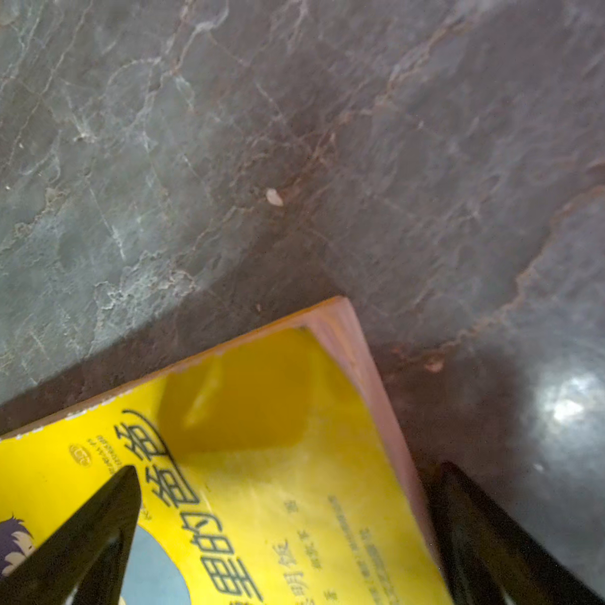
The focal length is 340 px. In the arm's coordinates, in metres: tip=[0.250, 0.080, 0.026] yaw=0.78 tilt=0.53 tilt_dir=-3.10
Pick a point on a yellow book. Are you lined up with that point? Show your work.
Yellow book: pixel (275, 518)
Where the gripper would land: (277, 488)
Gap right in the image ≈ -0.001 m
Gap up in the image ≈ -0.009 m
Image right, in the arm's axes = (cos(yaw), sin(yaw)) = (cos(0.78), sin(0.78)) = (0.711, 0.703)
Image up, in the arm's axes = (-sin(yaw), cos(yaw)) = (-0.703, 0.711)
Move = gap right × image right + gap up × image up = -0.001 × (0.711, 0.703) + (-0.009) × (-0.703, 0.711) = (0.006, -0.007) m
Goal = tip + move = (0.250, 0.080) + (0.006, -0.007) = (0.256, 0.073) m
Length of the move = √(0.006² + (-0.007)²) = 0.009 m
Lined up (within 0.02 m)? 0.009 < 0.02, so yes
